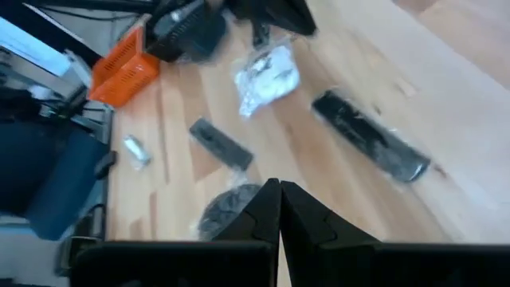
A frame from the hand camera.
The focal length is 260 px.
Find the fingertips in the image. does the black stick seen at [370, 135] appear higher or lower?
Higher
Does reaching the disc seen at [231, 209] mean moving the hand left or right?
Left
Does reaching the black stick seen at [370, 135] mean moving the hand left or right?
Right
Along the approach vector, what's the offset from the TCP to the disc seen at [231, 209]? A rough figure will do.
14 cm
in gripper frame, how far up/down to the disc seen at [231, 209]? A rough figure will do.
Down: 11 cm
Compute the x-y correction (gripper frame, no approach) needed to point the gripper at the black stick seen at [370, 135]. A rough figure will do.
Right: 10 cm and down: 2 cm
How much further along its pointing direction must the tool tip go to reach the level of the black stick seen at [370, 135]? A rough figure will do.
13 cm
